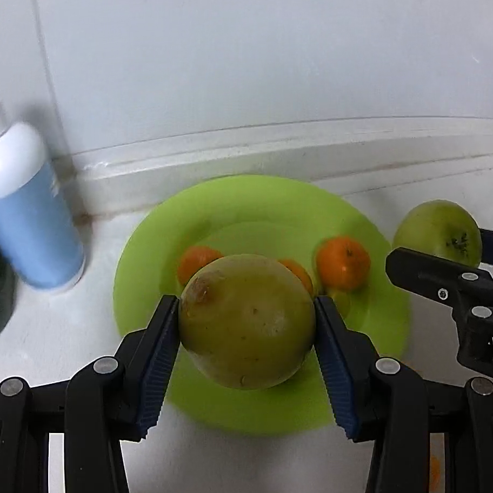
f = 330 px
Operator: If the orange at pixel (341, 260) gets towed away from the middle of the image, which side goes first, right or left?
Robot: right
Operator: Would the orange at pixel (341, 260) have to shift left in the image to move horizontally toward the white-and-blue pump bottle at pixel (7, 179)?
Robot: yes
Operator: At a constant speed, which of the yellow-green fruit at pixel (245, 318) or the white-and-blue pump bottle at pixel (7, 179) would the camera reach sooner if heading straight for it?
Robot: the yellow-green fruit
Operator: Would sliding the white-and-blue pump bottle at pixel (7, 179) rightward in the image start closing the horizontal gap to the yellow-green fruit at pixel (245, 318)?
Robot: yes
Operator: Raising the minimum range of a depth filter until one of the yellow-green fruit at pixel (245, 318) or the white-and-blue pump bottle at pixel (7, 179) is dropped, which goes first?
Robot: the yellow-green fruit
